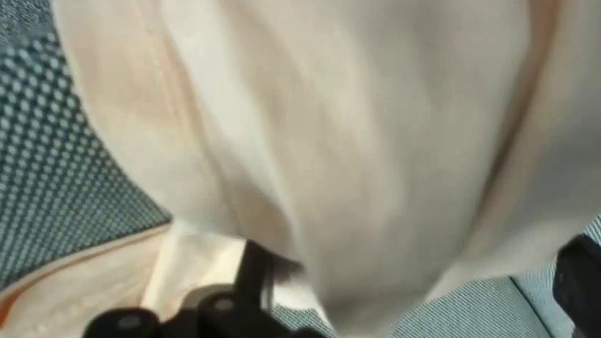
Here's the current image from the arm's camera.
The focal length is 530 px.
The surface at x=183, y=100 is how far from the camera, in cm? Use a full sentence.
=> The z-distance from the camera to the surface at x=183, y=100 is 10.3 cm.
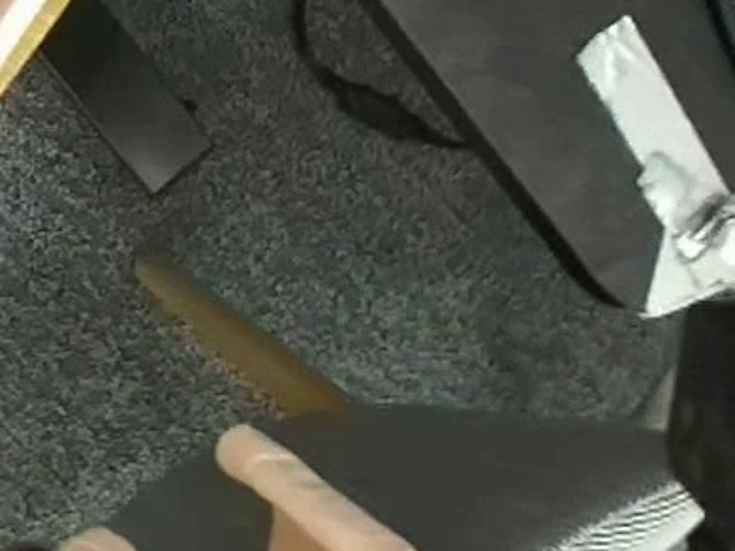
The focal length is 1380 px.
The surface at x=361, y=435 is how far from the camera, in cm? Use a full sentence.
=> The z-distance from the camera to the surface at x=361, y=435 is 57.2 cm.
